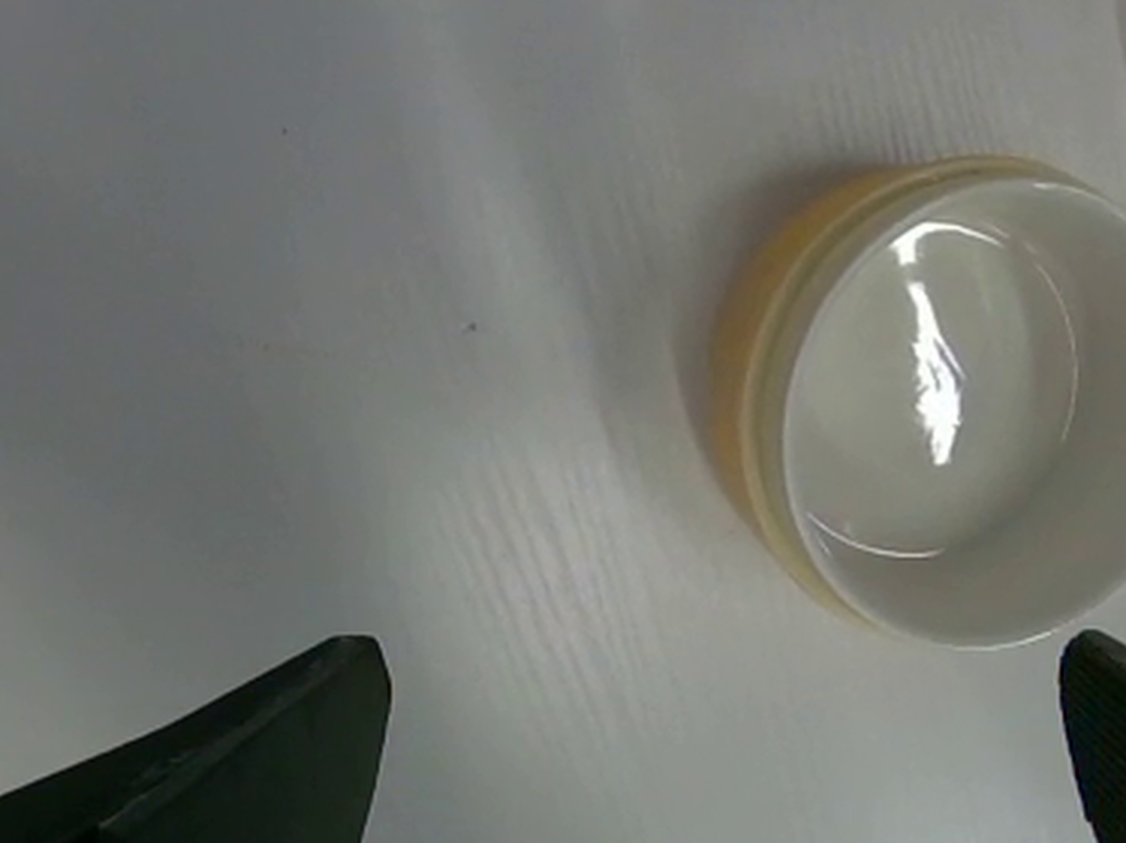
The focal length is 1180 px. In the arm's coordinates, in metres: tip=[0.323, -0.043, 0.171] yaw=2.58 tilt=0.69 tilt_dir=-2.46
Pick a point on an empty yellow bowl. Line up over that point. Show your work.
Empty yellow bowl: at (973, 407)
Spot straight below the gripper: (559, 460)
Offset right in the image ≈ 0.108 m
Offset up in the image ≈ 0.010 m
Image right, in the arm's axes = (cos(yaw), sin(yaw)) = (cos(2.58), sin(2.58)) = (-0.846, 0.533)
Image up, in the arm's axes = (-sin(yaw), cos(yaw)) = (-0.533, -0.846)
Move = offset right × image right + offset up × image up = 0.108 × (-0.846, 0.533) + 0.010 × (-0.533, -0.846) = (-0.097, 0.049) m
New position = tip + move = (0.323, -0.043) + (-0.097, 0.049) = (0.226, 0.006) m
Distance to move = √((-0.097)² + 0.049²) = 0.109 m
Already lined up (within 0.02 m)? 0.109 ≥ 0.02, so no
